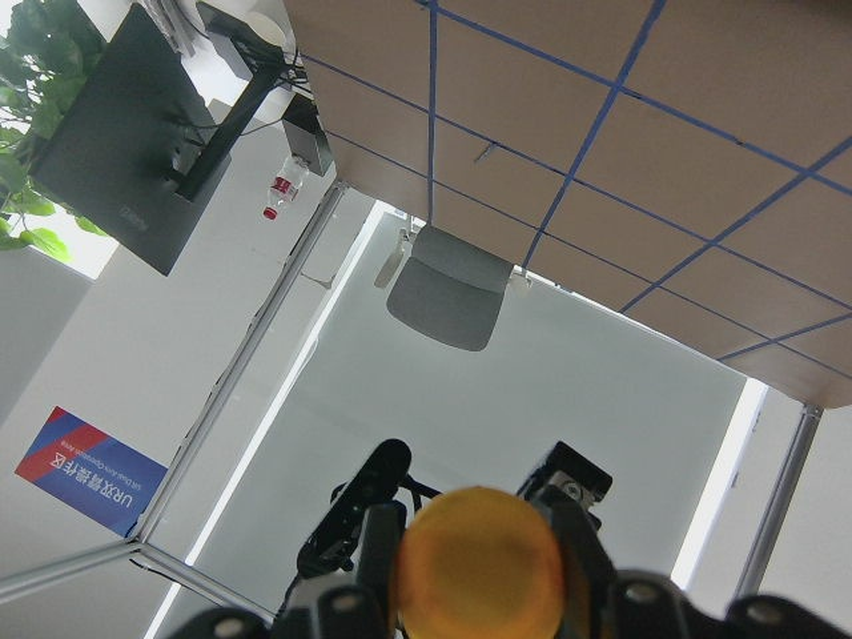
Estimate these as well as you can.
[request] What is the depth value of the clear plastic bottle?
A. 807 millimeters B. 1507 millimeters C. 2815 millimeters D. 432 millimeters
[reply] B.
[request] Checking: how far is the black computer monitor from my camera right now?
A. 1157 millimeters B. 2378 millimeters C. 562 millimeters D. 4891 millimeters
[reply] A.
